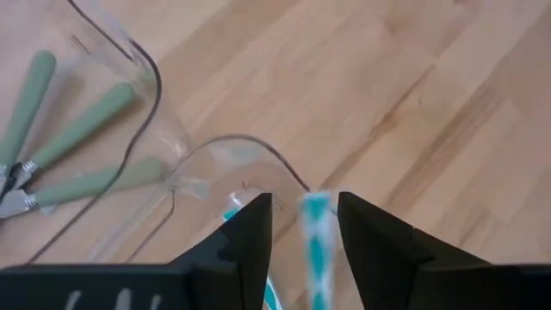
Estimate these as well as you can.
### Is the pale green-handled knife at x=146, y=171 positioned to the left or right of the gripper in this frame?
Left

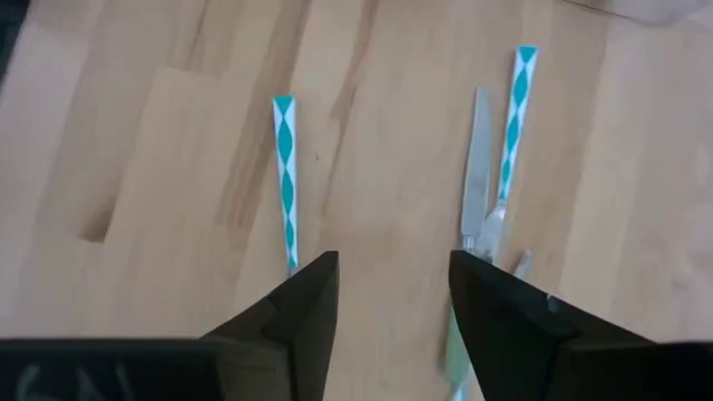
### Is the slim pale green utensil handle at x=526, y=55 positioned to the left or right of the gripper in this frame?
Right

